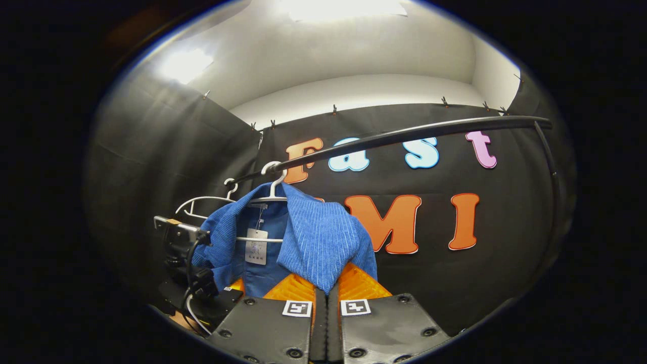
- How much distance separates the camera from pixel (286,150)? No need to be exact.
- About 118 cm
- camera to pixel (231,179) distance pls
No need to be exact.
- About 59 cm
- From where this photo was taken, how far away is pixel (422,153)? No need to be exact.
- About 75 cm
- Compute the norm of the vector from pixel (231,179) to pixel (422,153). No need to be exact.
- About 94 cm
